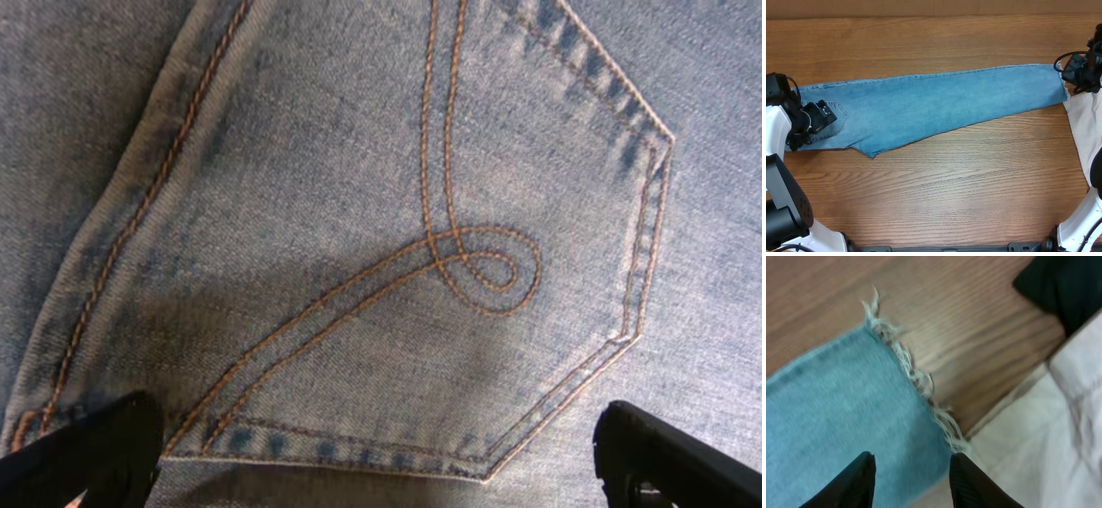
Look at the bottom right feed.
What move in the plane normal to the approach direction makes the tool tip face the black garment at x=1075, y=284 head-on?
=> 0.103 meters right and 0.067 meters up should do it.
By how much should the gripper move forward to bring its tips level with the frayed hem at x=913, y=378?
=> Still 0.095 meters.
camera to the black garment at x=1075, y=284 distance pls
=> Looks like 0.142 meters.
